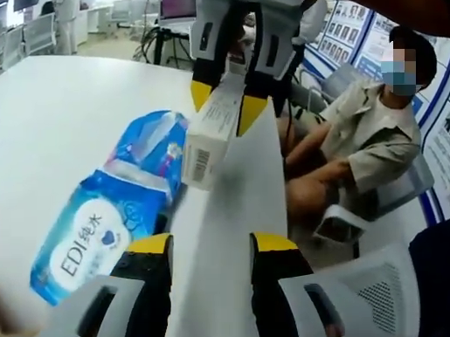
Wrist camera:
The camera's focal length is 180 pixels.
Prompt: Planning a pinch grasp on the white carton located at (211, 128): how wide is it (centimetres)? Tell me briefly.
Response: About 2.9cm across.

Prompt: whats closer to the camera the white carton located at (211, 128) or the blue wipes pack located at (114, 206)
Answer in a sentence.
Response: The white carton is closest.

